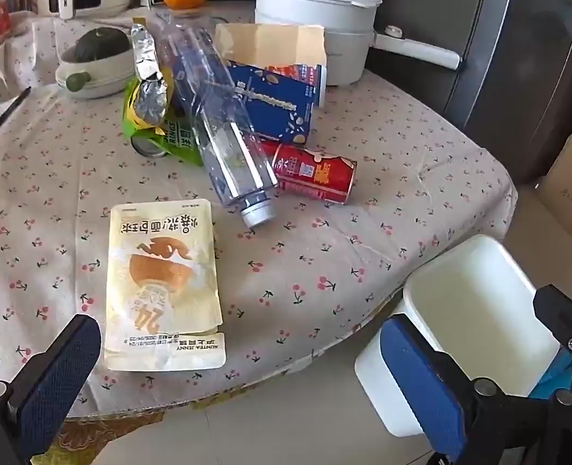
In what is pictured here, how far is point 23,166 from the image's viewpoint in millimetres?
339

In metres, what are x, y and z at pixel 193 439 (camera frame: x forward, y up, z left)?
(0.423, -0.318, 0.131)

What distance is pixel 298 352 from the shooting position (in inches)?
11.49

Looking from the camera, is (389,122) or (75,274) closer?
(75,274)

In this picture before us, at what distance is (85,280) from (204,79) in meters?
0.227

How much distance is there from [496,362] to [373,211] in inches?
13.09

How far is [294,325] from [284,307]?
1.8 cm

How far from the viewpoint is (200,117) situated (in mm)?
305

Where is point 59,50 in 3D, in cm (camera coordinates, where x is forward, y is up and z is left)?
(49.8, 38.5, 46.2)

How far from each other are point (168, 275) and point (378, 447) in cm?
46.9

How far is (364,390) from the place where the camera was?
1.716 ft

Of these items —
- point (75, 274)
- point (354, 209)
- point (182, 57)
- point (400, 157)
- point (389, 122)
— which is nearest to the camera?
point (75, 274)

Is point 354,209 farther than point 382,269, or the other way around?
point 354,209

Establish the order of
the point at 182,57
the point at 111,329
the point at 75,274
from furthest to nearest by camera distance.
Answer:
1. the point at 182,57
2. the point at 75,274
3. the point at 111,329

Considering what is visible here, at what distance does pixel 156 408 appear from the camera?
0.217 metres

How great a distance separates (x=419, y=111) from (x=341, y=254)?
1.303ft

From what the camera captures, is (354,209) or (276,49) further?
(276,49)

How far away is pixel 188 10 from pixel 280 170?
39.3 centimetres

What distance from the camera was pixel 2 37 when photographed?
0.432m

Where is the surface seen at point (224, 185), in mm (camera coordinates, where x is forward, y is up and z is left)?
(304, 43, 57)

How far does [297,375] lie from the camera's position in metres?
0.523

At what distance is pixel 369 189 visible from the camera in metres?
0.395

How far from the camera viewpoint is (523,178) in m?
1.006
